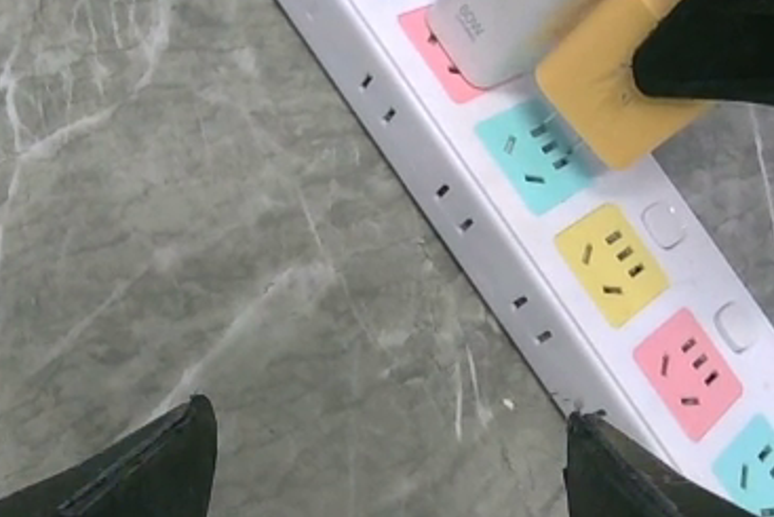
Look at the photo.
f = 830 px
Were the photo printed and hung upside down on a wall, which of the yellow plug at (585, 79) or the white plug block at (595, 264) would be seen nearer the floor?

the yellow plug

In a Cartesian frame with y pointing up over the image, would subtracting the y of the yellow plug from the y of the white plug block at (595, 264) give a positive or negative number?

negative

If the camera swivels sideways, in which direction, left or right, is the yellow plug lost before it is ever centred?

left

